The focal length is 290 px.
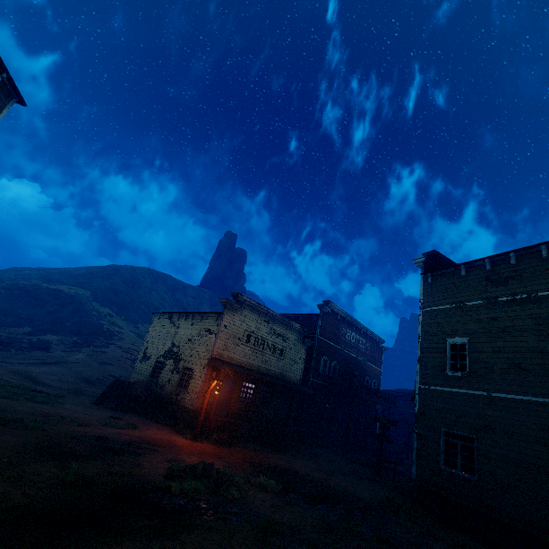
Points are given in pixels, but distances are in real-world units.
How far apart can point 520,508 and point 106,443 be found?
1452cm

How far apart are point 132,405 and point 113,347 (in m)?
21.4

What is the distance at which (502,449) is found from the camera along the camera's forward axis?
34.8ft

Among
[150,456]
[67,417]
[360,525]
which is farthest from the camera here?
[67,417]

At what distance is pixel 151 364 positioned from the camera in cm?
2263

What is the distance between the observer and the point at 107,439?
10.9m

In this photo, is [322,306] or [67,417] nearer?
[67,417]

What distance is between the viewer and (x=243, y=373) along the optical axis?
1860cm

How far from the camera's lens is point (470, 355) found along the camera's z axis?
12.7 metres

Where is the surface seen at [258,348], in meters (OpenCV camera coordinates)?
(-1.23, 5.62, 21.61)

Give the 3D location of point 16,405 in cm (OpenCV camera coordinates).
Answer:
(-1133, 574, 1250)

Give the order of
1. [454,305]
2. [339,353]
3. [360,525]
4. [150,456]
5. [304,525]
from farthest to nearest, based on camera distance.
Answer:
[339,353]
[454,305]
[150,456]
[360,525]
[304,525]

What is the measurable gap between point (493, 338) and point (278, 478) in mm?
10712

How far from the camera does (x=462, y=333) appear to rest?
1341cm

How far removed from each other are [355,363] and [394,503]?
71.7 ft

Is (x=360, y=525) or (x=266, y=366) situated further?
(x=266, y=366)

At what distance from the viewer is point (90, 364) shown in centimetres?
2944

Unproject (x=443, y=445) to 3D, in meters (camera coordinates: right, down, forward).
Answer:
(7.28, 7.37, 12.35)

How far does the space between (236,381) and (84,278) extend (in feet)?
174

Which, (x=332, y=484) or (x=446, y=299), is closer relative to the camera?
(x=332, y=484)

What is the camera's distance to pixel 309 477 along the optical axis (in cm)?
1279

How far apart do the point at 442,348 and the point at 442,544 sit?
7555 mm

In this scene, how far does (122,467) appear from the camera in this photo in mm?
8519
